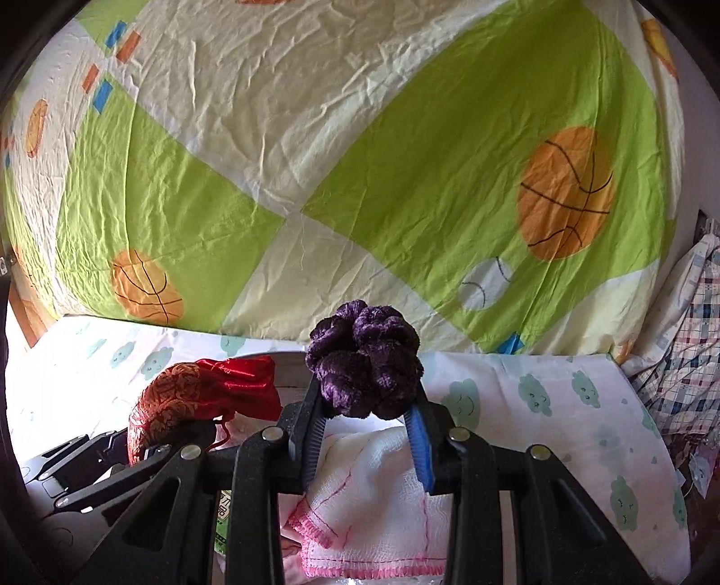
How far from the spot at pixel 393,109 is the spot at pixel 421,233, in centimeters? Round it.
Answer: That's roughly 13 centimeters.
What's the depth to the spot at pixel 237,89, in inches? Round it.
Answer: It's about 7 inches away.
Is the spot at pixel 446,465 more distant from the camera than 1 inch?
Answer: Yes
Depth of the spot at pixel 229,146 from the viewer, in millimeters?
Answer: I'd say 204 millimeters.
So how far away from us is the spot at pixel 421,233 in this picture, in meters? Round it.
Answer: It's roughly 0.28 meters from the lens.
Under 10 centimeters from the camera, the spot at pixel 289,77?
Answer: No
